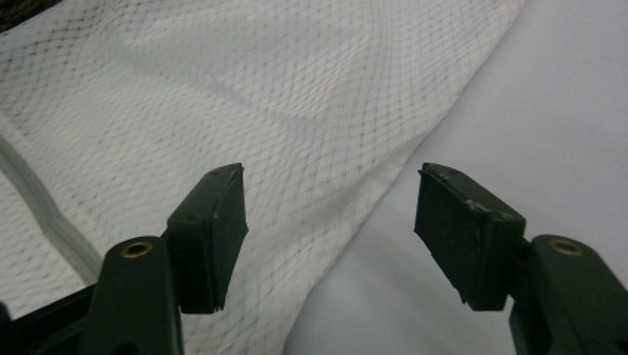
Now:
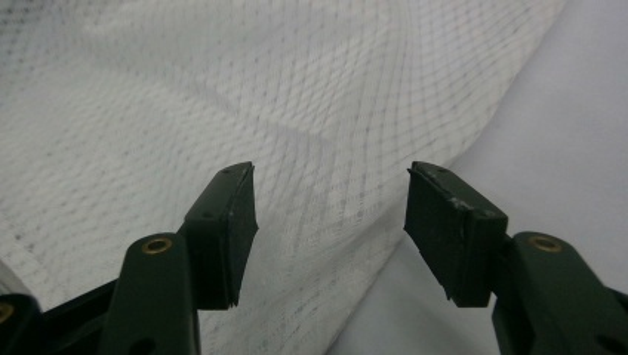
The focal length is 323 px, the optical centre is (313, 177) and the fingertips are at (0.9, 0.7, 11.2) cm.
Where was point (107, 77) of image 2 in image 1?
[143, 81]
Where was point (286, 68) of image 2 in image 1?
[289, 70]
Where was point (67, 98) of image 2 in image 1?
[111, 98]
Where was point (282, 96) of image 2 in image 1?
[286, 92]
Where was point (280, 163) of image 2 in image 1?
[284, 142]
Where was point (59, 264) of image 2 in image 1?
[113, 222]
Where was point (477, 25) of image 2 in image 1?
[447, 32]
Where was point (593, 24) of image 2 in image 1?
[541, 28]
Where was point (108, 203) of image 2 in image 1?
[148, 177]
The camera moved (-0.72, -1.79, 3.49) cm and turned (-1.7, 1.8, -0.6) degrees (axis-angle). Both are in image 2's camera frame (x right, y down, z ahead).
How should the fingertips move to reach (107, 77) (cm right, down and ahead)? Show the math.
Same point in image 1: (143, 81)
Lens distortion: small
Without the rotation = (143, 81) rotated by (1.7, -1.8, 0.6) degrees = (129, 67)
Disparity in x = 129 - 107 = 22 px
Pixels from centre = 129 - 313 = -184 px
Depth = (focal length * move right - pixels from centre * move ahead) / disparity = (323 * (-0.72) - (-184) * 3.49) / 22 = (-232.56 - (-642.16)) / 22 = 409.6 / 22 = 18.6 cm
Right of the camera = (x - centre x) * depth / focal length = (107 - 313) * 18.6 / 323 = -11.9 cm
Down from the camera = (y - centre y) * depth / focal length = (77 - 177) * 18.6 / 323 = -5.8 cm
From the fingertips = (right, down, depth) - fingertips = (-11.9, -5.8, 18.6) - (0.9, 0.7, 11.2) = (-12.8, -6.5, 7.4) cm
Between the fingers? no
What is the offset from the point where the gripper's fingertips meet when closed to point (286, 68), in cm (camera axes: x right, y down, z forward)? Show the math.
Same point in image 1: (289, 70)
Lens distortion: small
Without the rotation = (289, 70) rotated by (1.7, -1.8, 0.6) degrees = (280, 59)
Disparity in y = 59 - 68 = -9 px, too small to triangulate
Depth ≈ 16.7 cm
Right of the camera = (x - centre x) * depth / focal length = (286 - 313) * 16.7 / 323 = -1.4 cm
Down from the camera = (y - centre y) * depth / focal length = (68 - 177) * 16.7 / 323 = -5.6 cm
From the fingertips = (right, down, depth) - fingertips = (-1.4, -5.6, 16.7) - (0.9, 0.7, 11.2) = (-2.3, -6.3, 5.5) cm
Between the fingers? no
